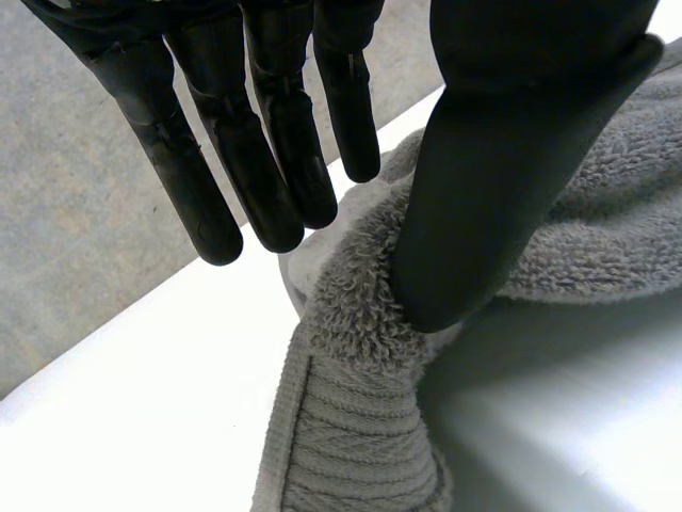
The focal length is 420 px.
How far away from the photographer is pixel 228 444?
0.832 feet

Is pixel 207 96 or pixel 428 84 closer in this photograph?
pixel 207 96

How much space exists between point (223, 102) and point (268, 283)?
31.4 cm

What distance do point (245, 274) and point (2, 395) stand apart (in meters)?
0.443

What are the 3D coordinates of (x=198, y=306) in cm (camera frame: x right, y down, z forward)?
(-16.3, 5.4, 47.7)

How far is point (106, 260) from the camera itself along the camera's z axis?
63.1cm

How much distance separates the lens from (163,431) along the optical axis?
0.302m

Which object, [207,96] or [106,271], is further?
[106,271]

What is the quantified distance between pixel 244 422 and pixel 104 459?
13.8cm

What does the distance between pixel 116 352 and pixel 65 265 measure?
0.204m

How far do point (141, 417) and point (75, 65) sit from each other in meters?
0.498

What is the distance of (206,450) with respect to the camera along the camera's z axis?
259 millimetres

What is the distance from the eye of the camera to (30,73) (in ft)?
1.797

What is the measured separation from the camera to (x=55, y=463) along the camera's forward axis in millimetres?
349

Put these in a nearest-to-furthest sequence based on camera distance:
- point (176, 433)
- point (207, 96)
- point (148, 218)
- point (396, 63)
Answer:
point (207, 96) < point (176, 433) < point (148, 218) < point (396, 63)

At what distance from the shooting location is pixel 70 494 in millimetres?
299

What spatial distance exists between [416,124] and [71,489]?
63.8 centimetres

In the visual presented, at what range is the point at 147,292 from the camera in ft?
2.171

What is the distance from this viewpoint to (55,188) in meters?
0.585

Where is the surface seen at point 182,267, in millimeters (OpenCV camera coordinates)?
(-258, 12, 677)

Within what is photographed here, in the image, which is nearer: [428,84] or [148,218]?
[148,218]

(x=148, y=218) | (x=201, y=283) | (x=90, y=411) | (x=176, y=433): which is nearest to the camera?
(x=176, y=433)

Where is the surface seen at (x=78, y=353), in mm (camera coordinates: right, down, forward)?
(-373, 133, 587)
